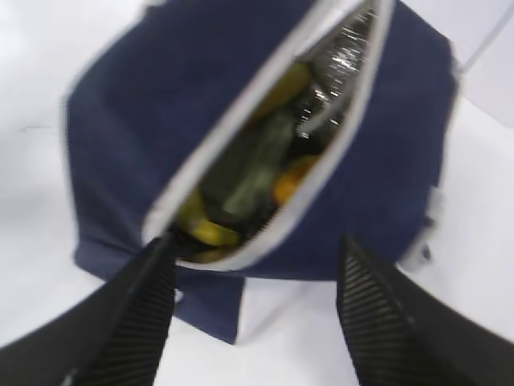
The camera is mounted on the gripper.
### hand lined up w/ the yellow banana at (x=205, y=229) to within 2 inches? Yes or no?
no

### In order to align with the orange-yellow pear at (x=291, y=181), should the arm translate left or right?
right

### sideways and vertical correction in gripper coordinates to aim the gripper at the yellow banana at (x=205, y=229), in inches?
left by 1.1 inches / down by 2.1 inches

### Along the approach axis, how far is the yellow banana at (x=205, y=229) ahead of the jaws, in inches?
4.2 inches

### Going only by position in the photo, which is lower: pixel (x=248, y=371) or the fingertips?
pixel (x=248, y=371)

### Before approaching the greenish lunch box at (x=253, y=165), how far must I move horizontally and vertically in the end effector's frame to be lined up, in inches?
right by 0.1 inches / down by 1.9 inches

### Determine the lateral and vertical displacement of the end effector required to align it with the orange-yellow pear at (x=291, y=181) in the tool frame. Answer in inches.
right by 1.3 inches / down by 2.5 inches

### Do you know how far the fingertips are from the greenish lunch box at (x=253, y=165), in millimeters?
196 millimeters

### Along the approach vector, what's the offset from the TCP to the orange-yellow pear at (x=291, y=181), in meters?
0.194 meters

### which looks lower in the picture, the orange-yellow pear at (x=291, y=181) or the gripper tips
the gripper tips

